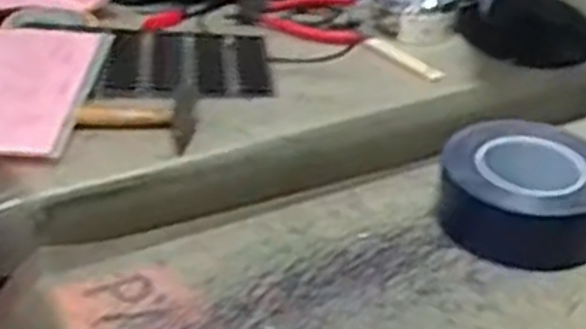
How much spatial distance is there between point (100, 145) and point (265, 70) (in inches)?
9.29

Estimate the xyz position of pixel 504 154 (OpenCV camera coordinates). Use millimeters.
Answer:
(163, -8, 709)

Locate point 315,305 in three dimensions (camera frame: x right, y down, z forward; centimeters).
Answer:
(1.6, 9.5, 62.6)

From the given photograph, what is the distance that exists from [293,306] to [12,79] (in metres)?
0.345

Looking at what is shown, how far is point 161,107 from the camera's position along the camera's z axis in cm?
81.6

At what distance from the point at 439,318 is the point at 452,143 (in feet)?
0.522

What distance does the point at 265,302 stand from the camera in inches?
24.62

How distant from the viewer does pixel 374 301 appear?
2.068 feet

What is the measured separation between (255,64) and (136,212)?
255mm

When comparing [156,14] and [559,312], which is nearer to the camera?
[559,312]

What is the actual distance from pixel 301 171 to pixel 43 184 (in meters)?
0.219

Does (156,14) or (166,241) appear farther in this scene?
(156,14)

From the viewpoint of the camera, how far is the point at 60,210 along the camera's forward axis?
2.380 ft

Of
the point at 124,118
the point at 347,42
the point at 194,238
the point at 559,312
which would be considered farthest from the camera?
the point at 347,42

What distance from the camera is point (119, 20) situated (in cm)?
99.8

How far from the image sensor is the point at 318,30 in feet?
3.319

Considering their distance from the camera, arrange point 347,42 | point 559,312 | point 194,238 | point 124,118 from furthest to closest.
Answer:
point 347,42 → point 124,118 → point 194,238 → point 559,312

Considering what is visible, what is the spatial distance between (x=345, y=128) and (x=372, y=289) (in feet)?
0.744

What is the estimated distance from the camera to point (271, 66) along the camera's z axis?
3.114 feet

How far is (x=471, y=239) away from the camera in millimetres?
682

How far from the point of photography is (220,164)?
787 millimetres

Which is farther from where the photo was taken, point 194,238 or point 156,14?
point 156,14

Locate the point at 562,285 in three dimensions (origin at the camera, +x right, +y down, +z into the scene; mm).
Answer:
(190, 86, 649)
